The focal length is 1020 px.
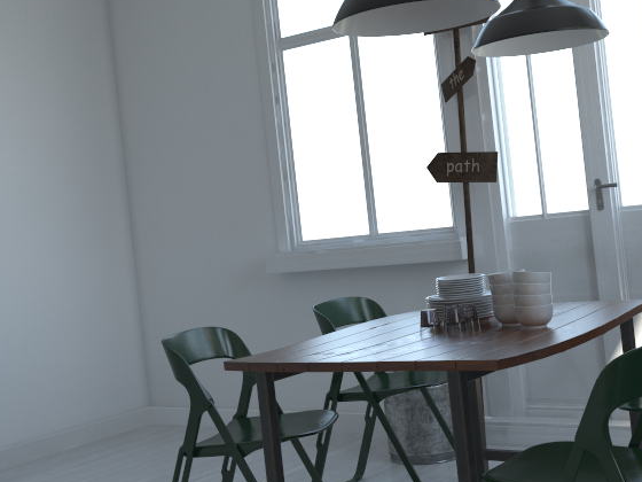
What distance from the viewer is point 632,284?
5642 millimetres

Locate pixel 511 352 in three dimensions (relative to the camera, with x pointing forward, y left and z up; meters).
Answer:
(3.19, -0.59, -0.35)

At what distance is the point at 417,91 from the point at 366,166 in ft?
1.98

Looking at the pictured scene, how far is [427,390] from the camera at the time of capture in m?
5.33

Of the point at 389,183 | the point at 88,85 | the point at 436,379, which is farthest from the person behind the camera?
the point at 88,85

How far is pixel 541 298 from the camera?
12.3 ft

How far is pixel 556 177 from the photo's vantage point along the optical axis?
19.2 feet

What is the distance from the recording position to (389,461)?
5.82m

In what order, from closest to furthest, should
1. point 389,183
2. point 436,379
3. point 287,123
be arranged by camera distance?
1. point 436,379
2. point 389,183
3. point 287,123

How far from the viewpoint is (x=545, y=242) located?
19.4ft

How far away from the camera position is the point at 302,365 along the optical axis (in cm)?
344

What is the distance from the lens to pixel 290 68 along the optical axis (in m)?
6.90

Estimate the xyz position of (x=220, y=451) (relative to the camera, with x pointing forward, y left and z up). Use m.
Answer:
(3.96, 0.39, -0.82)

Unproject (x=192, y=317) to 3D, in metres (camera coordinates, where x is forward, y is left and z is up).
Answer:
(7.52, 0.96, -0.56)

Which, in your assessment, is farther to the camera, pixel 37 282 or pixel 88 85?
pixel 88 85

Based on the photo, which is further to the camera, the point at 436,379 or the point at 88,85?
the point at 88,85

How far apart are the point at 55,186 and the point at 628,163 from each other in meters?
3.95

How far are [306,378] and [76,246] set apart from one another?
1.95 m

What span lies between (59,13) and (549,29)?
416 centimetres

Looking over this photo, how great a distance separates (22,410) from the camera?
6883mm

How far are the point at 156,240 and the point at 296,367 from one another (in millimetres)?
4396

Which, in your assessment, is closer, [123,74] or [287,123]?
[287,123]

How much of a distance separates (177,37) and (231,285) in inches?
73.1
